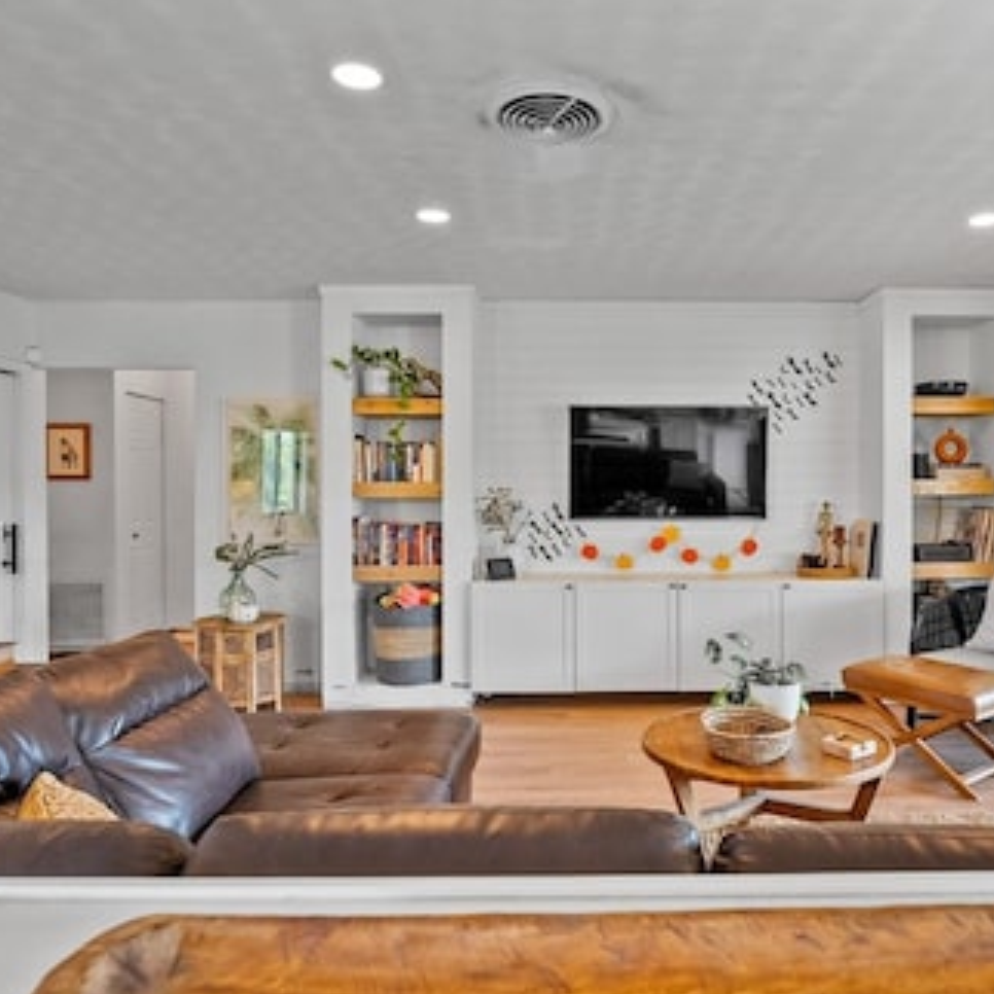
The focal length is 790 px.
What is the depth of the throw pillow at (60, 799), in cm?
137.5
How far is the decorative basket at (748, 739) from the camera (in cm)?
234.4
